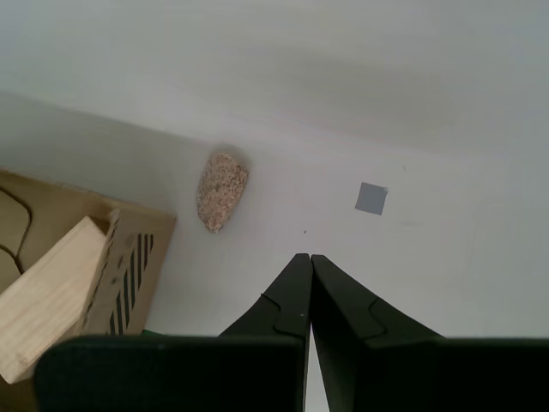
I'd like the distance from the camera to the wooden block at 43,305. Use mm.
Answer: approx. 262 millimeters
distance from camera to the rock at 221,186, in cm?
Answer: approx. 29.5 centimeters
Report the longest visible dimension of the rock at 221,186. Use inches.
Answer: approx. 2.4 inches
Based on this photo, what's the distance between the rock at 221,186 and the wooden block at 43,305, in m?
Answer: approx. 0.170 meters
